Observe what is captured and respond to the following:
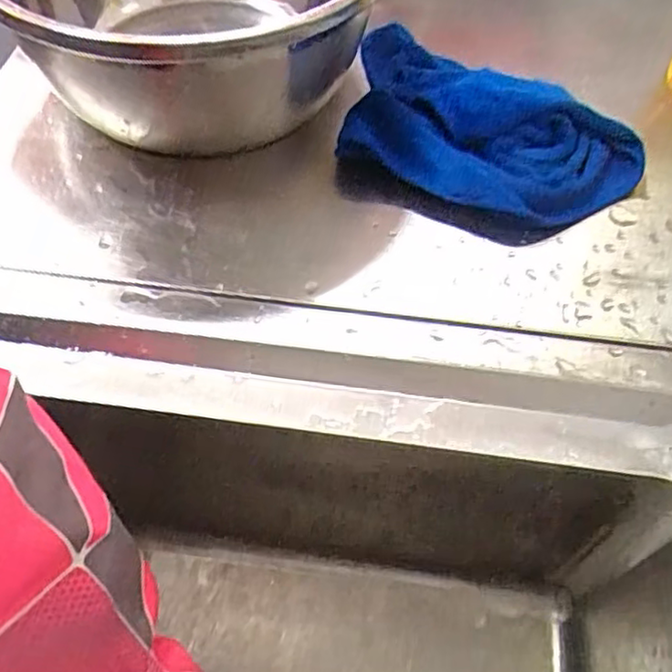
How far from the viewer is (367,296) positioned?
402mm

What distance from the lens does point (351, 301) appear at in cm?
40.0

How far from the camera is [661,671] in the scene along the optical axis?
36.2cm

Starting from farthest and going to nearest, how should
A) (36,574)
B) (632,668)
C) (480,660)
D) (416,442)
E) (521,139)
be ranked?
(480,660) → (521,139) → (632,668) → (416,442) → (36,574)

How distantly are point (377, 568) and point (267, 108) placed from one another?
1.127 feet

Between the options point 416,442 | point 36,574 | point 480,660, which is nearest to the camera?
point 36,574

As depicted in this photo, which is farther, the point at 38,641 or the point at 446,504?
the point at 446,504

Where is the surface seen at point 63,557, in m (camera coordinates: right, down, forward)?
(-0.102, 0.083, 0.255)

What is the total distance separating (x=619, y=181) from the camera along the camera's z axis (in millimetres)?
454

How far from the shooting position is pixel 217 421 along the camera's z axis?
365mm

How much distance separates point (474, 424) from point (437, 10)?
49.3 centimetres

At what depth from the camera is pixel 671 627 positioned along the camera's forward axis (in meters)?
0.356

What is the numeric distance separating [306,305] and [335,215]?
8.8 cm

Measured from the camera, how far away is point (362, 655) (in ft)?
1.657

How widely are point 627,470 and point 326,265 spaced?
7.97 inches

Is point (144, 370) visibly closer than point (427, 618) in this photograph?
Yes

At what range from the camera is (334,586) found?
523 millimetres

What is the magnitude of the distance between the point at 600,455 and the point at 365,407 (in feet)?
0.401

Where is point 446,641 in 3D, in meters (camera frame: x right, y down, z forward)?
(0.082, 0.227, 0.508)

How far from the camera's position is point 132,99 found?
420 millimetres

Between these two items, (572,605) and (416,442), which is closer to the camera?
(416,442)

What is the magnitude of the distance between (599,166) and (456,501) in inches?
9.38

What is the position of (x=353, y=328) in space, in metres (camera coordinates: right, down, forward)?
(0.010, -0.004, 0.388)
